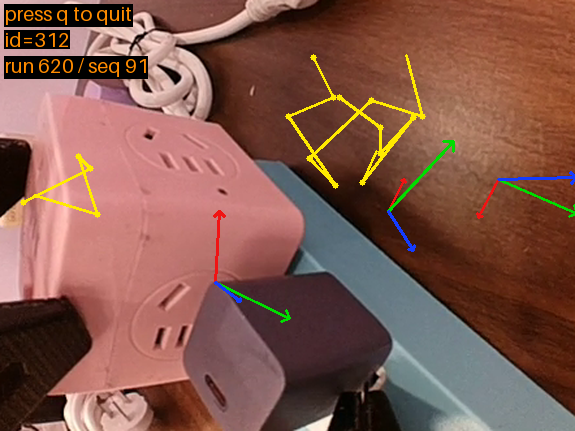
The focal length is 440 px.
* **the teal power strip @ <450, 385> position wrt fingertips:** 2.0 centimeters right / 1.0 centimeters up / 0.1 centimeters back
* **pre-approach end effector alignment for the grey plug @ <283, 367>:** 1.4 centimeters left / 2.8 centimeters up
